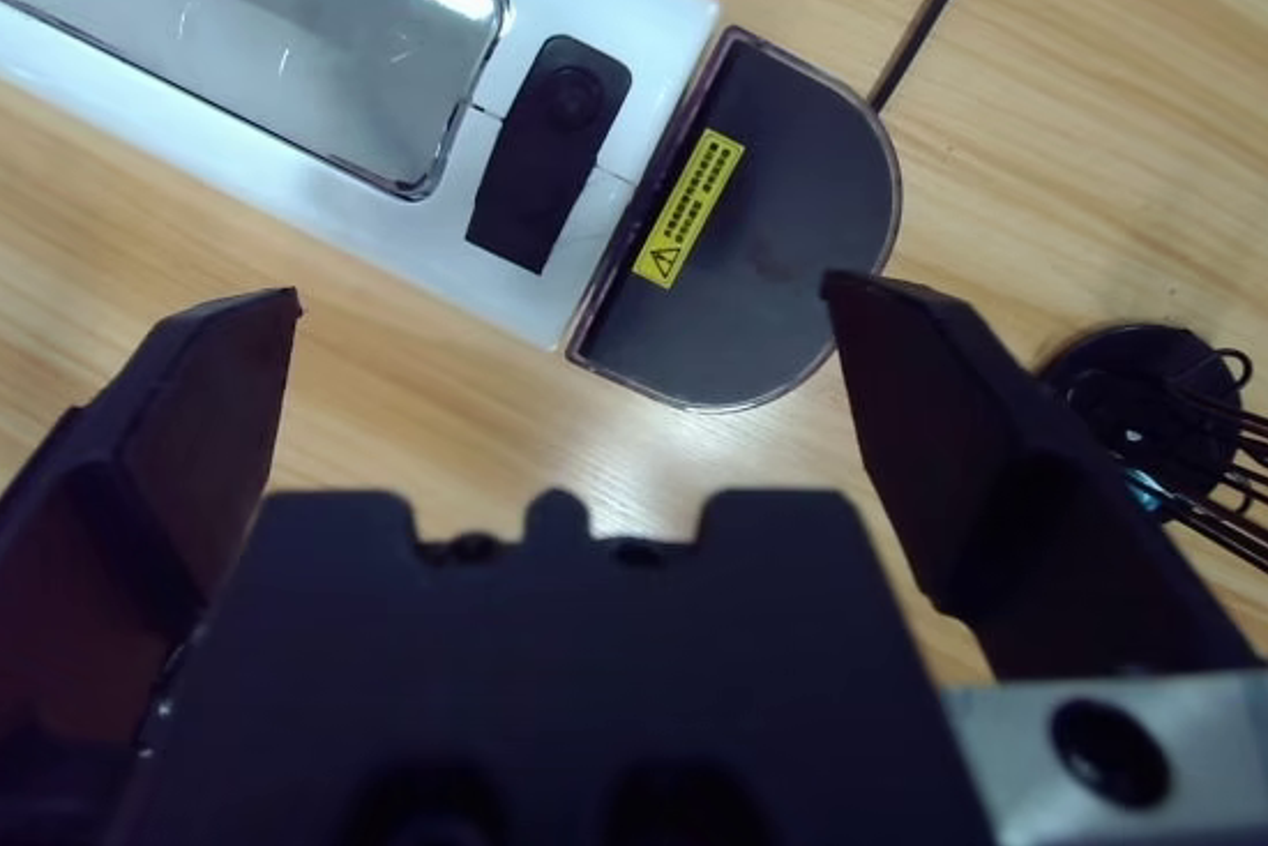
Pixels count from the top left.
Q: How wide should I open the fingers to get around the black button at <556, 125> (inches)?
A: about 0.8 inches
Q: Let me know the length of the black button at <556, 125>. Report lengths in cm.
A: about 4.7 centimetres
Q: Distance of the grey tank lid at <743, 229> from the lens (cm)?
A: about 19.6 centimetres
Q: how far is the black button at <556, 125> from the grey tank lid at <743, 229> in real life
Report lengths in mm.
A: about 77 millimetres
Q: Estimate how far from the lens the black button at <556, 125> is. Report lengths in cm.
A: about 14.3 centimetres
